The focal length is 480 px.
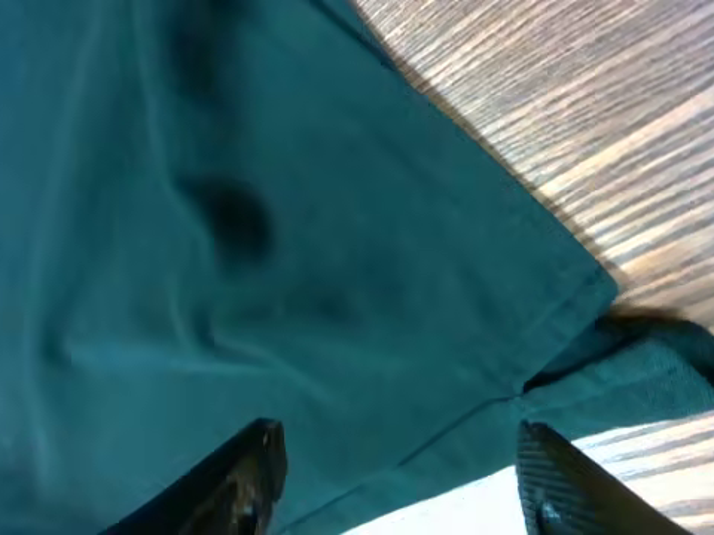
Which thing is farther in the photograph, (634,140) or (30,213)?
(30,213)

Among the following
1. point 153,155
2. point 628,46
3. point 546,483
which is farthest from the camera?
point 153,155

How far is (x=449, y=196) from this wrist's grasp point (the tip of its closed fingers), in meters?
0.08

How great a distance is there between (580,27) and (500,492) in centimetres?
16.4

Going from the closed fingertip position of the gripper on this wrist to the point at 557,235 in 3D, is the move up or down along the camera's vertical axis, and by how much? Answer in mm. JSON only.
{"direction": "up", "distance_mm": 44}

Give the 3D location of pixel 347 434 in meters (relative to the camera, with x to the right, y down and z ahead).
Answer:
(-0.004, 0.070, 0.202)

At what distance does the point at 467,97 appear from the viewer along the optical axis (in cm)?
12.9

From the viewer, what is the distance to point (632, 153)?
4.62 inches

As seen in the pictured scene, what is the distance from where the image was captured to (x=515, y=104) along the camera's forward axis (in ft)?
0.41

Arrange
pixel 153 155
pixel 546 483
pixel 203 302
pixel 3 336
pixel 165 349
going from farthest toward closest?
1. pixel 3 336
2. pixel 165 349
3. pixel 203 302
4. pixel 153 155
5. pixel 546 483

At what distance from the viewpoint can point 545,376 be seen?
0.15 metres

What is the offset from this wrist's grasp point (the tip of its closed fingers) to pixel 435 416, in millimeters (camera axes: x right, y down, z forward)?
(21, 22, 85)

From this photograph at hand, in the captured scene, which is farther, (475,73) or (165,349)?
(165,349)

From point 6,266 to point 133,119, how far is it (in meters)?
0.13

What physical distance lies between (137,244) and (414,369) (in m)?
0.12

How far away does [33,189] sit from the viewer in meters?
0.22

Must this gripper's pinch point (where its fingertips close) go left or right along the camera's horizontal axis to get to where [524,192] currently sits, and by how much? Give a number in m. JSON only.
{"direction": "right", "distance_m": 0.039}

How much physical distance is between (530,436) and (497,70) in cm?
9.1

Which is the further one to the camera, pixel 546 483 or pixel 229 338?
pixel 229 338

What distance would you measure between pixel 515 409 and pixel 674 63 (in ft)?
0.37

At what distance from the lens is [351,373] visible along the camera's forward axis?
0.19 m

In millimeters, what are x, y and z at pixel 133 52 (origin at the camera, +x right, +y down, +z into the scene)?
(-73, -71, 165)

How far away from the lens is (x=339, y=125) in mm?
148

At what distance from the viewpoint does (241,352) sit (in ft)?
0.67

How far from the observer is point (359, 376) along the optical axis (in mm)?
188

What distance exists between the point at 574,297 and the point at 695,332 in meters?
0.03

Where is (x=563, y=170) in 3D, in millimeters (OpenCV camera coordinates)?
(56, -26, 126)
